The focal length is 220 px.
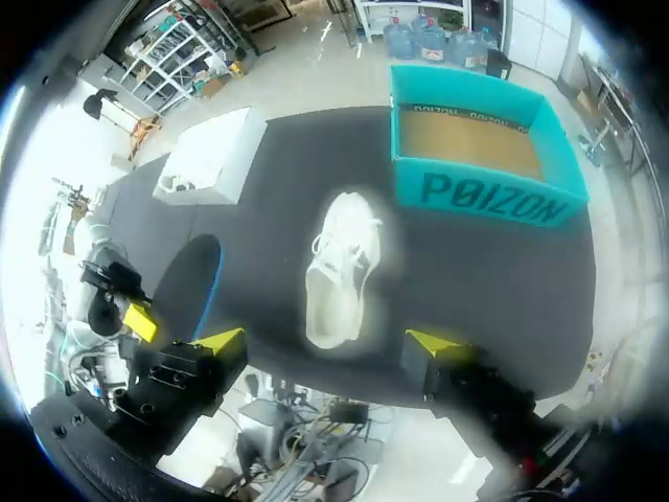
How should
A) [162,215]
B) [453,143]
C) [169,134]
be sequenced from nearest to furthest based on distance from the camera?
[453,143], [162,215], [169,134]

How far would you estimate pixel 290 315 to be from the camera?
0.448 m

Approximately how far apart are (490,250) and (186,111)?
4.172 m

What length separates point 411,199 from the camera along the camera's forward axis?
39.1 centimetres

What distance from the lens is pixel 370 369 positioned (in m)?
0.378

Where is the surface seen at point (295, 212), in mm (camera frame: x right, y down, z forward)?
(-73, -93, 496)

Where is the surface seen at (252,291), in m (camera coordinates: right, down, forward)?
(-0.173, 0.087, 0.486)

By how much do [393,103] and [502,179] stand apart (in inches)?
8.82

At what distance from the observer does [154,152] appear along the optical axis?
8.461 ft

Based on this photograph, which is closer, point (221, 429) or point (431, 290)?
point (431, 290)

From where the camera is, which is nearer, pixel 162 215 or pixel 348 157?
pixel 348 157

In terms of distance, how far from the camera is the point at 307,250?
1.532 ft

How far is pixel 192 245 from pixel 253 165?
1.431 ft

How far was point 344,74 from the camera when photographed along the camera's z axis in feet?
5.412

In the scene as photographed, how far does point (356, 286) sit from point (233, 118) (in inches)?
23.21

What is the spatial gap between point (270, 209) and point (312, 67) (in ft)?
7.751

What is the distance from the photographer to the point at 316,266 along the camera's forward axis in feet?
0.990

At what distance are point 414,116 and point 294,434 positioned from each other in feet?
4.757

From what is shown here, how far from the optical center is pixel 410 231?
16.21 inches

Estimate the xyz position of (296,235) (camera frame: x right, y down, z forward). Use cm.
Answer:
(-6.8, -3.9, 48.3)

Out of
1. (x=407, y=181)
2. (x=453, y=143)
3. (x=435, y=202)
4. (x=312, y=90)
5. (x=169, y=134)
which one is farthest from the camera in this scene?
(x=169, y=134)

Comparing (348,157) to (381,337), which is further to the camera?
(348,157)

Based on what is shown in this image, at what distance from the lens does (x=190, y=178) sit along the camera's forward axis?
0.531 metres
